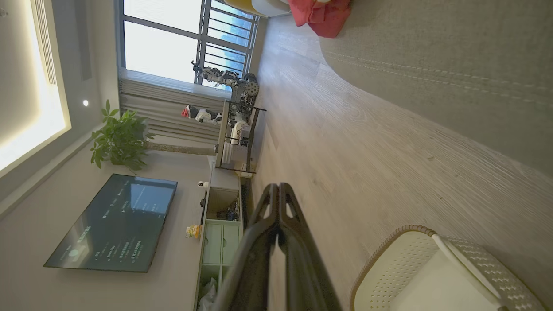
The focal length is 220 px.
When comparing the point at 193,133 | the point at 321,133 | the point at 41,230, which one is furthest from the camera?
the point at 193,133

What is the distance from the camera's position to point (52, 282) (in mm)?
1727

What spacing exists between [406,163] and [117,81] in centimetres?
410.0

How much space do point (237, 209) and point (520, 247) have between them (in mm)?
2121

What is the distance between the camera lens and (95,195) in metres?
2.541

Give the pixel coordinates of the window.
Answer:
[223,54]

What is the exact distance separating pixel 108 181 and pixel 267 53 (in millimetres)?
2581

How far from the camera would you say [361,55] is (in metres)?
0.348

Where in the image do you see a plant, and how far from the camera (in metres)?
(119,139), 3.075 metres

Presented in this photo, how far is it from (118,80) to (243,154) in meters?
2.475

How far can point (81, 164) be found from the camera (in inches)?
113.86

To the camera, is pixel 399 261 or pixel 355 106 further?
pixel 355 106

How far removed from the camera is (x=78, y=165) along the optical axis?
2862 mm

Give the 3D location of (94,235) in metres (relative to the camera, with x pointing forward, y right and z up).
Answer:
(2.086, -1.755, -0.769)

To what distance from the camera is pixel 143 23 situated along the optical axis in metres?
3.216

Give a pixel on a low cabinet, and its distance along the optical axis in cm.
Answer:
[222,243], 181.3 cm

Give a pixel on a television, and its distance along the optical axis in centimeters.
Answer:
(113,223), 221.6 centimeters

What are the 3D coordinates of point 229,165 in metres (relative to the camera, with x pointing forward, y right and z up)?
(2.472, -0.528, -0.120)

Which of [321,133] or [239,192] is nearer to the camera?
[321,133]

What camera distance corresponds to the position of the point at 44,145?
100.97 inches

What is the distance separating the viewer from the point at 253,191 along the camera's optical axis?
8.238ft
